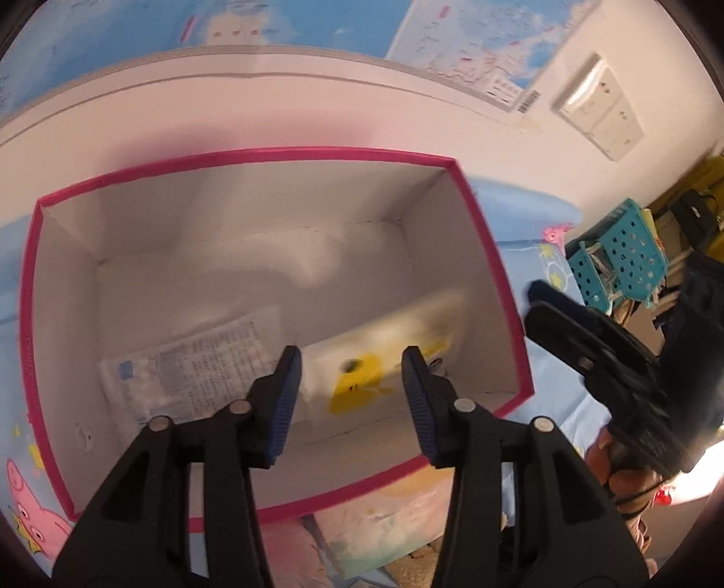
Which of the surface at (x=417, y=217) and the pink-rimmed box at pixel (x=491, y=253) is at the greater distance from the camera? surface at (x=417, y=217)
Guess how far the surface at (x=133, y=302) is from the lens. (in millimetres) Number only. 159
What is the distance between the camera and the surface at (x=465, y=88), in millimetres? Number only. 155
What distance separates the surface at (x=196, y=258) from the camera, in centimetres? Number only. 18.4
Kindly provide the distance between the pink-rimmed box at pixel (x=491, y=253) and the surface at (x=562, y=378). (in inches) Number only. 9.9
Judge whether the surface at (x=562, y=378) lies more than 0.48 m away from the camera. no
